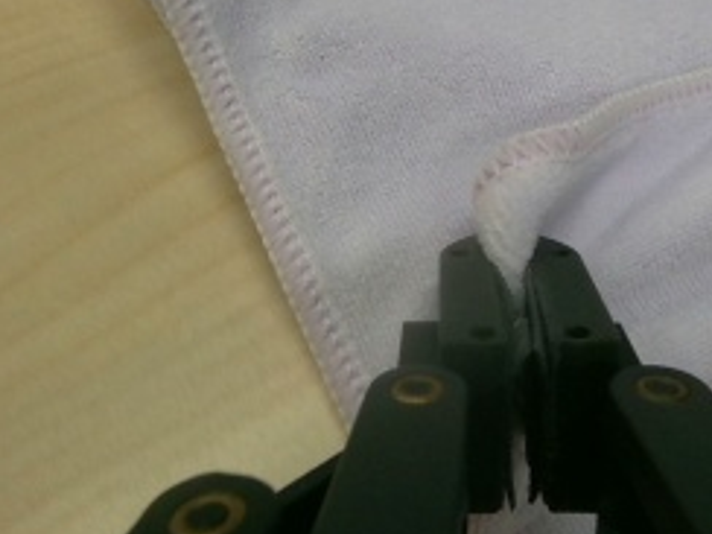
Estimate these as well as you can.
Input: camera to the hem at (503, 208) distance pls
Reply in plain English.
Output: The hem at (503, 208) sits 10 cm from the camera.
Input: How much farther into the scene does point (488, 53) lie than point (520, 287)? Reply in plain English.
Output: The range offset of point (488, 53) beyond point (520, 287) is 3 cm.
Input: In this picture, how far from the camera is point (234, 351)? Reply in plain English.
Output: Relative to the camera, point (234, 351) sits at a depth of 11 cm.
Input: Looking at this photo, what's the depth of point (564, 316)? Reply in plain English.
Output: The depth of point (564, 316) is 8 cm.
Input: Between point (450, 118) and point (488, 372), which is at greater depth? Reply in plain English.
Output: Between point (450, 118) and point (488, 372), the more distant from the lens is point (450, 118).
